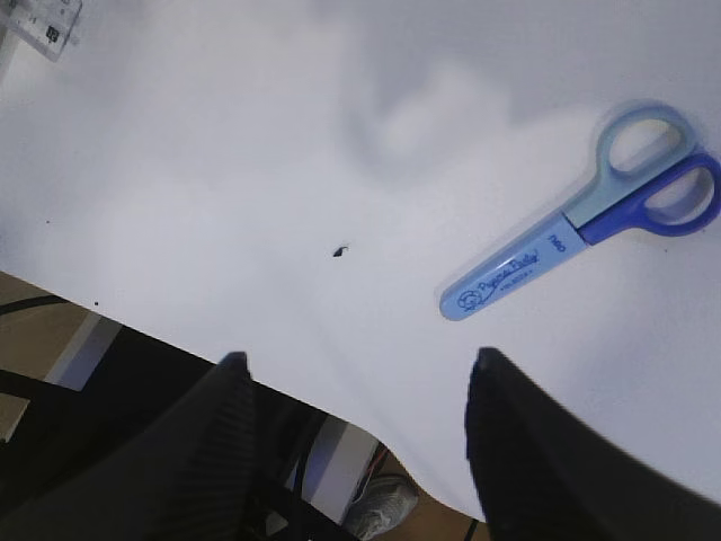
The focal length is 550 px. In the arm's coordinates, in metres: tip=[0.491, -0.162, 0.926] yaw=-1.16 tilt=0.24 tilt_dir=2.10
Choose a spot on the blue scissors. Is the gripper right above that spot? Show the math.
Blue scissors: pixel (586, 232)
Going straight down, the gripper lands at: (423, 177)
Gap right in the picture ≈ 0.068 m
Gap up in the picture ≈ -0.015 m
Picture right, in the arm's axes = (cos(yaw), sin(yaw)) = (cos(-1.16), sin(-1.16)) = (0.399, -0.917)
Picture up, in the arm's axes = (-sin(yaw), cos(yaw)) = (0.917, 0.399)
Move = gap right × picture right + gap up × picture up = 0.068 × (0.399, -0.917) + (-0.015) × (0.917, 0.399) = (0.013, -0.068) m
Target = tip + move = (0.491, -0.162) + (0.013, -0.068) = (0.504, -0.230) m
Distance to move = √(0.013² + (-0.068)²) = 0.069 m
Lined up (within 0.02 m)? 0.069 ≥ 0.02, so no
